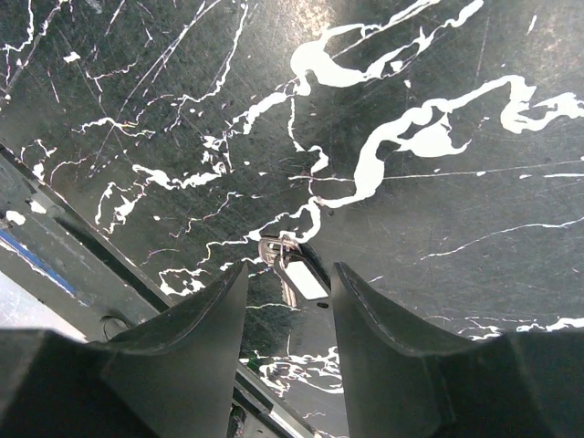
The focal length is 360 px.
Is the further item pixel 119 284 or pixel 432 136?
pixel 119 284

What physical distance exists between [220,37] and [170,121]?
47 millimetres

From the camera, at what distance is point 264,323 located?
23.8 centimetres

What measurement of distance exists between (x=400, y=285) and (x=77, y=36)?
0.18m

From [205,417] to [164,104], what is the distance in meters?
0.13

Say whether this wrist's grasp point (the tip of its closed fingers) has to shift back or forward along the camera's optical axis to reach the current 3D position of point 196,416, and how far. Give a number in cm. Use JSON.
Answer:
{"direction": "back", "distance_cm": 7.6}

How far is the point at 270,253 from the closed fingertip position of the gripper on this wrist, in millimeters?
43

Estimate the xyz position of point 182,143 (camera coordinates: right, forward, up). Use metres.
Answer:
(-0.051, 0.166, 0.037)

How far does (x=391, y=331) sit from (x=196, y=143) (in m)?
0.12

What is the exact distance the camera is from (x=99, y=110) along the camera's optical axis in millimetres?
168

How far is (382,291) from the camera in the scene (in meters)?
0.19

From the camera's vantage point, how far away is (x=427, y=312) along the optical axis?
0.613ft

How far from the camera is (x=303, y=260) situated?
0.597ft

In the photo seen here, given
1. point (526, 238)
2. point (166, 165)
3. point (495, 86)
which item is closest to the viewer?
point (495, 86)

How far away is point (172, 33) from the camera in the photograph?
135 mm

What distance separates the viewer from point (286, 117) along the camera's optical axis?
14.2 centimetres

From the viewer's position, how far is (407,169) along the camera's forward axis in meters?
0.14

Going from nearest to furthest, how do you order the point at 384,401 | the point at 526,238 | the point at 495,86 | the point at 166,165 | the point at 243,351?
the point at 384,401
the point at 495,86
the point at 526,238
the point at 166,165
the point at 243,351

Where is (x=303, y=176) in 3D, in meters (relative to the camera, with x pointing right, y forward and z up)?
(0.005, 0.157, 0.020)

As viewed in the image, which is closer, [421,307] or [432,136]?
[432,136]

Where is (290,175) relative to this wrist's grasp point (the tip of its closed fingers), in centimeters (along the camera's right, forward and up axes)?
(0.1, 1.0, 4.1)

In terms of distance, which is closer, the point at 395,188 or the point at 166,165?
the point at 395,188

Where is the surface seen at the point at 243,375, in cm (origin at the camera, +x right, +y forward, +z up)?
(-4.2, 30.2, -12.9)

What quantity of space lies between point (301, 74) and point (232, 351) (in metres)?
0.10

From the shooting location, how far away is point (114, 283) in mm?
272

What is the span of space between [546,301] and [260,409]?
26.9 cm

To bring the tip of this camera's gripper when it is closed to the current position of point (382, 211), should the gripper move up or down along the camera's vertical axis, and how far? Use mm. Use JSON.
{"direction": "up", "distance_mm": 25}
